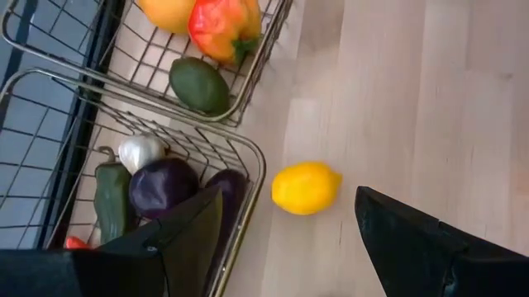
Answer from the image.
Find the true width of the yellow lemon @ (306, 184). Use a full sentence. The yellow lemon @ (306, 184) has a width of 0.063 m.
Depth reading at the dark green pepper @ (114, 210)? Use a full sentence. From the viewpoint of this photo, the dark green pepper @ (114, 210) is 0.277 m away.
